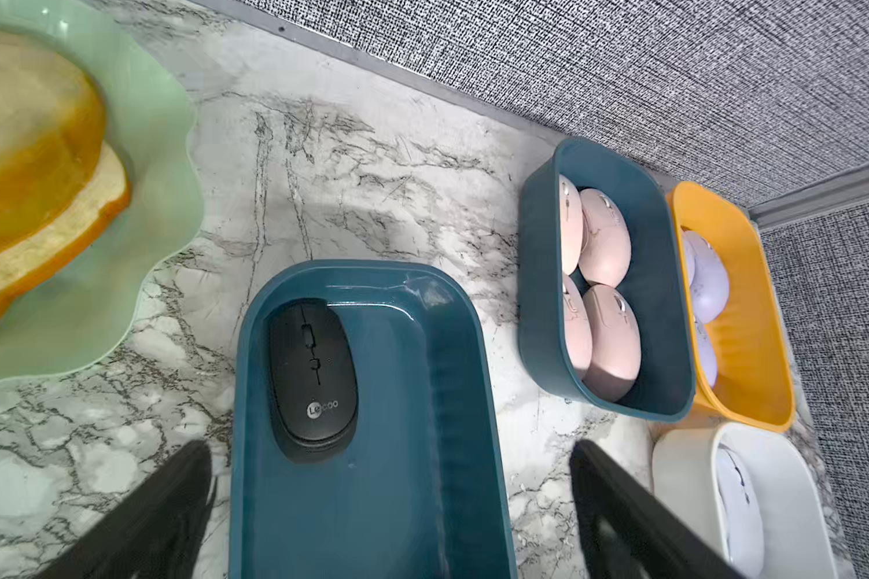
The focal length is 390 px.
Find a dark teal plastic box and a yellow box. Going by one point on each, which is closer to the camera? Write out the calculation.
Dark teal plastic box: at (662, 394), depth ≈ 34.7 cm
Yellow box: at (750, 397), depth ≈ 41.8 cm
Comparison: 34.7 < 41.8
Closer: dark teal plastic box
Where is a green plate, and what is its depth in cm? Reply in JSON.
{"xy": [79, 324], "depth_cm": 20.9}
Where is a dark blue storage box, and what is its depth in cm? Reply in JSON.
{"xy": [399, 508], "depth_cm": 27.1}
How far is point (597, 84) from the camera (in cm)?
44.5
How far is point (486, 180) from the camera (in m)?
0.40
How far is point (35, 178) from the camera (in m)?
0.19
